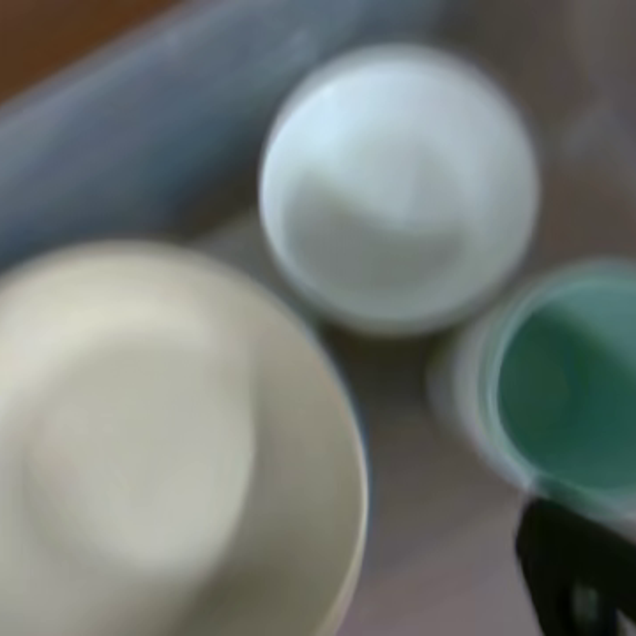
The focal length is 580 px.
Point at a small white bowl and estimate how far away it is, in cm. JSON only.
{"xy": [400, 177], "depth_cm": 29.2}
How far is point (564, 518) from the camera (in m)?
0.083
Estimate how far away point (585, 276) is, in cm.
19.1
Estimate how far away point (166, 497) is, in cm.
28.6
